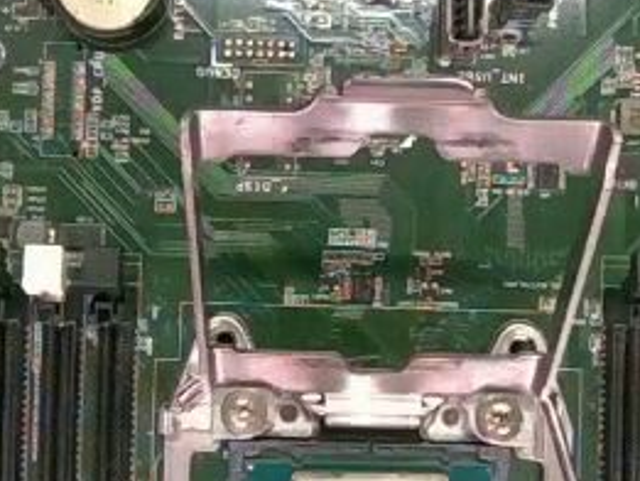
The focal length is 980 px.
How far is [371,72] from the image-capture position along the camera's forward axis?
0.186 metres

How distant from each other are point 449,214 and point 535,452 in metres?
0.047

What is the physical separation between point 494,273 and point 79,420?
82 mm

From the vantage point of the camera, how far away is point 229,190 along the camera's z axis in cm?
18.4

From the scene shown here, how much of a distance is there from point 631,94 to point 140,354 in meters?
0.106

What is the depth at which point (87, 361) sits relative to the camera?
18.0 cm

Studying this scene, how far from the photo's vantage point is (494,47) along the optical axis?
7.32 inches

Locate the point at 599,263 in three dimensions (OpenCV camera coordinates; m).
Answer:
(0.053, 0.004, 0.184)

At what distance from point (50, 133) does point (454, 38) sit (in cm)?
7.8

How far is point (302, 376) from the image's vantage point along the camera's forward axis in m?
0.178

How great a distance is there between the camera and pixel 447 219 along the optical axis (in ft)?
0.606

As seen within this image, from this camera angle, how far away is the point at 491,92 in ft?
0.591

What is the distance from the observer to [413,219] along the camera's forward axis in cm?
18.5

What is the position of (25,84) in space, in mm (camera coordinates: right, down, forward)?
(-56, -29, 184)

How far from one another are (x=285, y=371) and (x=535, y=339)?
0.156 feet

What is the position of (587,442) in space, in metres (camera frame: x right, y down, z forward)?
(0.050, 0.038, 0.182)

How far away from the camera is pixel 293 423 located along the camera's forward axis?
17.7 centimetres
